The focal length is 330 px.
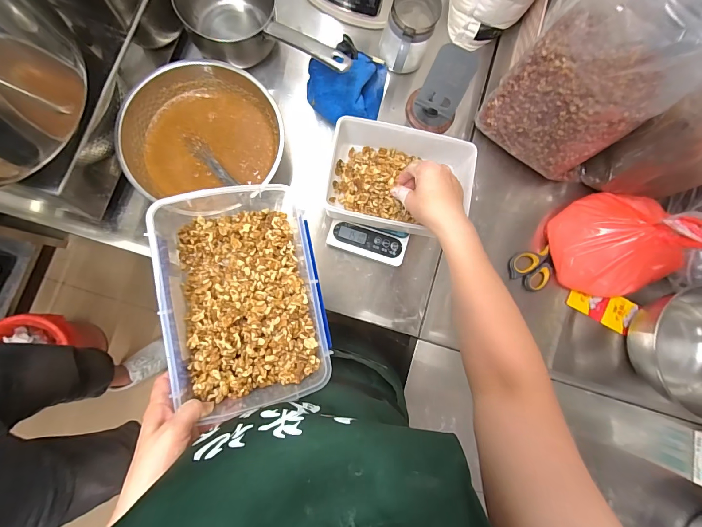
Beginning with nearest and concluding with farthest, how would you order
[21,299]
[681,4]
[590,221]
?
[681,4], [590,221], [21,299]

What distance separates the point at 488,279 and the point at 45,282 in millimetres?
1618

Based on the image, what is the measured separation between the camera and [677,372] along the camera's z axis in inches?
23.02

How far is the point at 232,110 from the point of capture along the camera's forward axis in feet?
1.768

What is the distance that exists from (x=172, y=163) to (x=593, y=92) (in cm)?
63.6

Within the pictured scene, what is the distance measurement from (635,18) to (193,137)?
0.618 m

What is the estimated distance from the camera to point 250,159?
538 mm

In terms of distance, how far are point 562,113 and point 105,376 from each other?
134.3cm

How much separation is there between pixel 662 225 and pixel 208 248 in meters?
0.664

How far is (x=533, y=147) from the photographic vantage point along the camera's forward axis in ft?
1.854

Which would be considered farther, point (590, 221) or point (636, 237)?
point (590, 221)

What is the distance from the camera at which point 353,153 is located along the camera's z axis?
553mm

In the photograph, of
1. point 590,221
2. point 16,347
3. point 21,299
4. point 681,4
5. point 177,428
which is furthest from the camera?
point 21,299

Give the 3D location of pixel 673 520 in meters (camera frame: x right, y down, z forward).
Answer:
(0.598, 0.475, 0.610)

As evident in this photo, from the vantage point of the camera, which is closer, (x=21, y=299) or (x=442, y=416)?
(x=442, y=416)

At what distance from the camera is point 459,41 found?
2.007 feet

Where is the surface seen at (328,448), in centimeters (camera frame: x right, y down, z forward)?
(-1.7, 14.3, 25.4)

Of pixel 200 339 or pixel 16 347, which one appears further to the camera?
pixel 16 347

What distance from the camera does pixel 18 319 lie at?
103.1 centimetres

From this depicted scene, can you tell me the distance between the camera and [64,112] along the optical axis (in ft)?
1.350

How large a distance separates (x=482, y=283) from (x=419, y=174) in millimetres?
156

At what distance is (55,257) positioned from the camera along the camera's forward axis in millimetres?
1286

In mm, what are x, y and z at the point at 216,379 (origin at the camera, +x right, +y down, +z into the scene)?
(-160, 138, 390)
